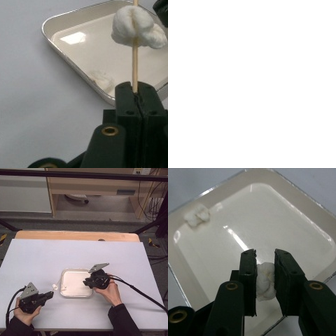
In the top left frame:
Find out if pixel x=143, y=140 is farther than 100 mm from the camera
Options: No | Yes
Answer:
No
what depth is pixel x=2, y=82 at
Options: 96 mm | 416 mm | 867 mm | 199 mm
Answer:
199 mm
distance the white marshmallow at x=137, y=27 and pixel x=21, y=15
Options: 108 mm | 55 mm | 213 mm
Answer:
213 mm
